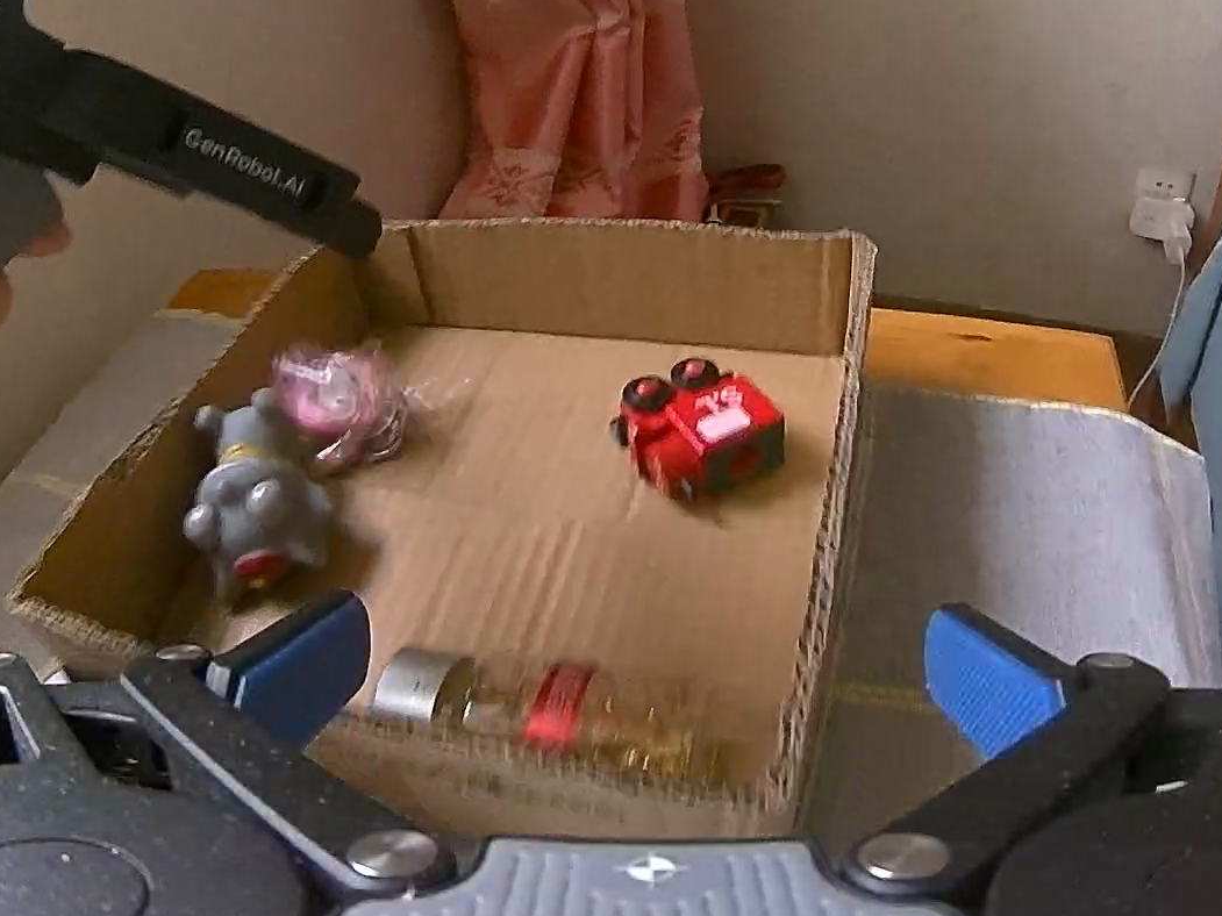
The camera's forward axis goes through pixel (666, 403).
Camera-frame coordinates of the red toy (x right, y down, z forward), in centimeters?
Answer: (1.7, 1.0, 31.4)
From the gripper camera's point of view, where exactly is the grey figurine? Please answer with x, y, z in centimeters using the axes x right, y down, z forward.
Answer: (-13.9, 4.1, 28.4)
